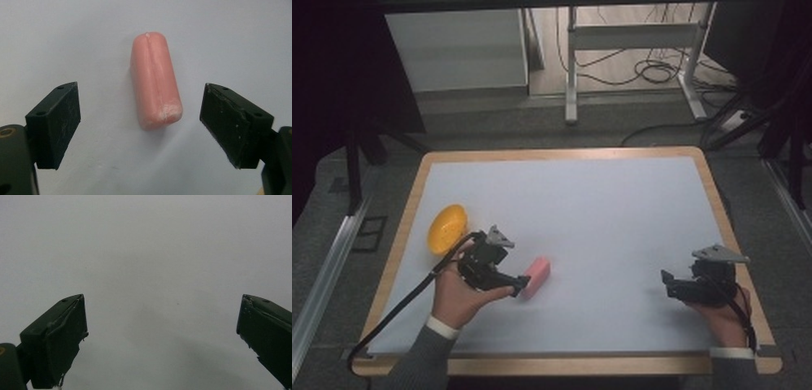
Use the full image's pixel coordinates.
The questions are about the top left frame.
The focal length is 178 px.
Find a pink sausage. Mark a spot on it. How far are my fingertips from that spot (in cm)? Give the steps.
Where the fingertips would meet: pixel (137, 90), depth ≈ 10.8 cm
Pink sausage: pixel (156, 79), depth ≈ 13.6 cm
Forward = object depth - fingertip depth = 13.6 - 10.8 = 2.8 cm
Right of the fingertips ≈ 1.6 cm
Down from the fingertips ≈ -1.0 cm
Straight-line distance = √(forward² + right² + down²) = √(2.8² + 1.6² + (-1.0)²) = 3.4 cm
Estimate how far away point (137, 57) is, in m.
0.146
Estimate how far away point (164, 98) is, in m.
0.132
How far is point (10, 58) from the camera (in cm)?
19.4
